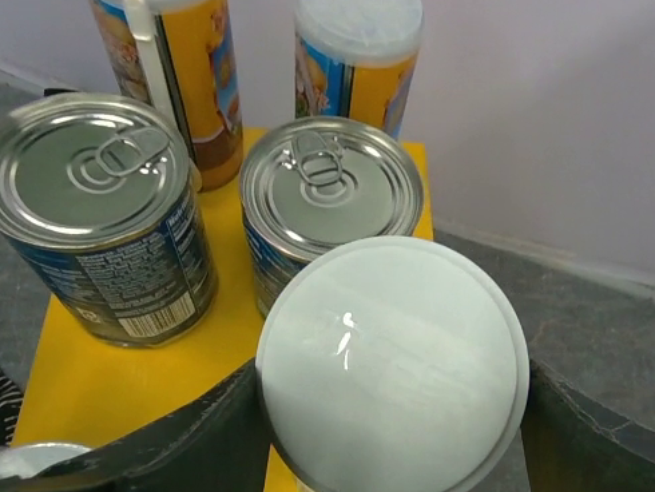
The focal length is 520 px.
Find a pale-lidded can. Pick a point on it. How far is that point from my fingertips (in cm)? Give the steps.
Where the fingertips would meet: at (397, 375), depth ≈ 14.9 cm
Pale-lidded can: at (84, 174), depth ≈ 22.7 cm
Ahead = object depth - fingertip depth = 22.7 - 14.9 = 7.8 cm
Right of the fingertips ≈ -13.8 cm
Down from the fingertips ≈ -7.9 cm
Distance = √(ahead² + right² + down²) = √(7.8² + (-13.8)² + (-7.9)²) = 17.7 cm
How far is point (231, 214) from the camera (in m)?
0.353
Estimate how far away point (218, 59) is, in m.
0.283
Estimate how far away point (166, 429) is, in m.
0.093
